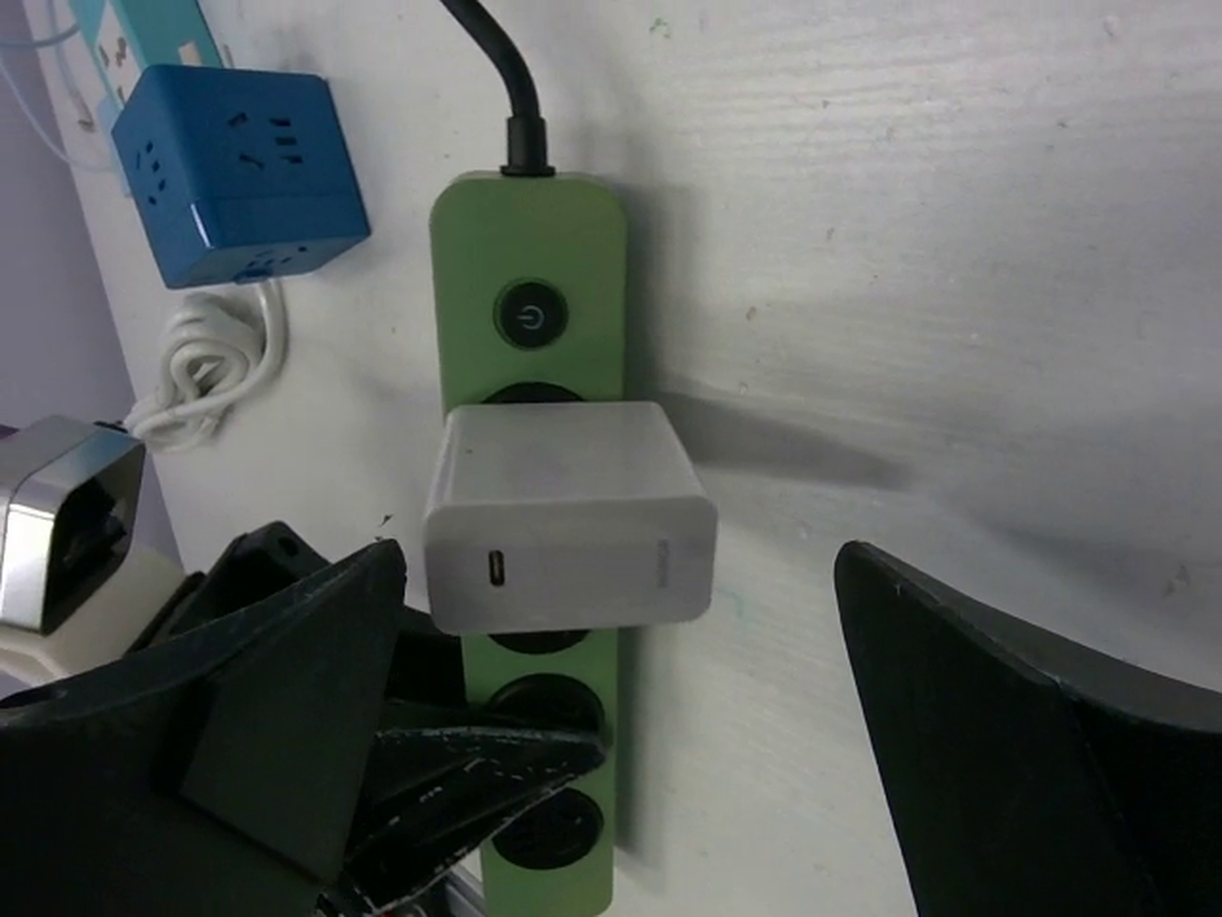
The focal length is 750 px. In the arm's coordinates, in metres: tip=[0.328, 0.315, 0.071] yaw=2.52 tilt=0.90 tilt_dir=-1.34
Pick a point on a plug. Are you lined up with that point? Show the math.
Plug: at (569, 516)
Spot straight below the gripper: (619, 560)
Error right in the image ≈ 0.000 m
Error up in the image ≈ 0.014 m
Image right, in the arm's axes = (cos(yaw), sin(yaw)) = (cos(2.52), sin(2.52)) = (-0.813, 0.582)
Image up, in the arm's axes = (-sin(yaw), cos(yaw)) = (-0.582, -0.813)
Move = error right × image right + error up × image up = 0.000 × (-0.813, 0.582) + 0.014 × (-0.582, -0.813) = (-0.008, -0.011) m
Goal = tip + move = (0.328, 0.315) + (-0.008, -0.011) = (0.320, 0.304) m
Length of the move = √((-0.008)² + (-0.011)²) = 0.014 m
Lined up (within 0.02 m)? 0.014 < 0.02, so yes
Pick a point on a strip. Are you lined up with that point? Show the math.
Strip: at (537, 249)
Spot straight below the gripper: (619, 560)
Error right in the image ≈ -0.043 m
Error up in the image ≈ 0.058 m
Image right, in the arm's axes = (cos(yaw), sin(yaw)) = (cos(2.52), sin(2.52)) = (-0.813, 0.582)
Image up, in the arm's axes = (-sin(yaw), cos(yaw)) = (-0.582, -0.813)
Move = error right × image right + error up × image up = -0.043 × (-0.813, 0.582) + 0.058 × (-0.582, -0.813) = (0.001, -0.072) m
Goal = tip + move = (0.328, 0.315) + (0.001, -0.072) = (0.329, 0.243) m
Length of the move = √(0.001² + (-0.072)²) = 0.072 m
Lined up (within 0.02 m)? 0.072 ≥ 0.02, so no
